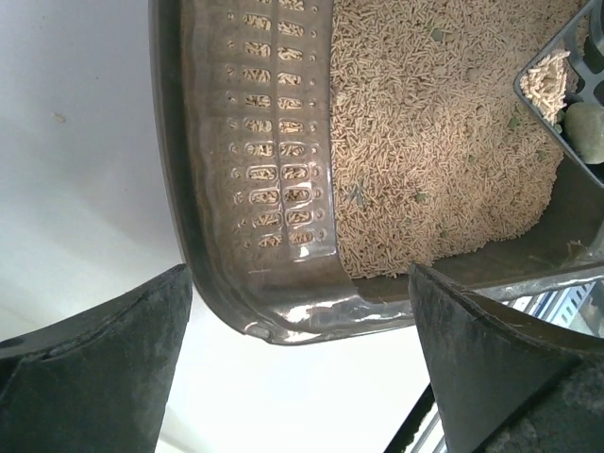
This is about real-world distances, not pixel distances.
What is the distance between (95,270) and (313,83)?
15.2 cm

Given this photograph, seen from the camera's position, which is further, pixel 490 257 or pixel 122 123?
pixel 490 257

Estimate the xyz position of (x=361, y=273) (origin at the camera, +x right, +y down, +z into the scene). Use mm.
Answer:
(40, 32, 259)

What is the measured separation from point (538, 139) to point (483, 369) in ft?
0.976

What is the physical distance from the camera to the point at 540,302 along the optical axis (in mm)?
395

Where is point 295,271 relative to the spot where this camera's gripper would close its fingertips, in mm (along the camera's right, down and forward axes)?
(-2, 1, 18)

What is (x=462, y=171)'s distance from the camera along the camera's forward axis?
297 millimetres

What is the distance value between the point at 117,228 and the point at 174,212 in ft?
0.203

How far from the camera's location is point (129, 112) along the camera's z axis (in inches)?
7.58

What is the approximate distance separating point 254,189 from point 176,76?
52 mm

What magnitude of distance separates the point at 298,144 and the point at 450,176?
0.570ft

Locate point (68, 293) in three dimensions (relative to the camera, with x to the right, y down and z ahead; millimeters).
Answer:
(-127, 36, 195)

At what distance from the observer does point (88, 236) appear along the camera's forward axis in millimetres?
195

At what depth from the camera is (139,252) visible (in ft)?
0.683

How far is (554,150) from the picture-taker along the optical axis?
12.73 inches

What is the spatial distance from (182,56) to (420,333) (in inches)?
5.39

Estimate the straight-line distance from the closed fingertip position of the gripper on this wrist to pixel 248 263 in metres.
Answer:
0.024

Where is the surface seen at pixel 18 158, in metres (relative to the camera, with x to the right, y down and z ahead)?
(-0.138, -0.033, 0.176)

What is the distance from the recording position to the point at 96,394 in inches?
3.19

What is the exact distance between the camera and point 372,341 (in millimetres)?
299

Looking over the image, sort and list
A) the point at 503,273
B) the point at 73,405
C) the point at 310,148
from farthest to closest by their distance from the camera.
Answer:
1. the point at 503,273
2. the point at 310,148
3. the point at 73,405

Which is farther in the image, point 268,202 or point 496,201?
point 496,201

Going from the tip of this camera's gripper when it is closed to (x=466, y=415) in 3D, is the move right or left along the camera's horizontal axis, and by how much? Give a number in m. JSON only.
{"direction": "right", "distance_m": 0.046}

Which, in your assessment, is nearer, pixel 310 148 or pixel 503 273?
pixel 310 148

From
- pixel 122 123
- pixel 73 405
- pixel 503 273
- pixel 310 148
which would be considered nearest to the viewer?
pixel 73 405

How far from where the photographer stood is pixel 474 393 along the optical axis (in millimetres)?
93

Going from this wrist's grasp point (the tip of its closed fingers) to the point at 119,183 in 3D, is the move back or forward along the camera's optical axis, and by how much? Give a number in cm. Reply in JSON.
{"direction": "forward", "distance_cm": 4.8}
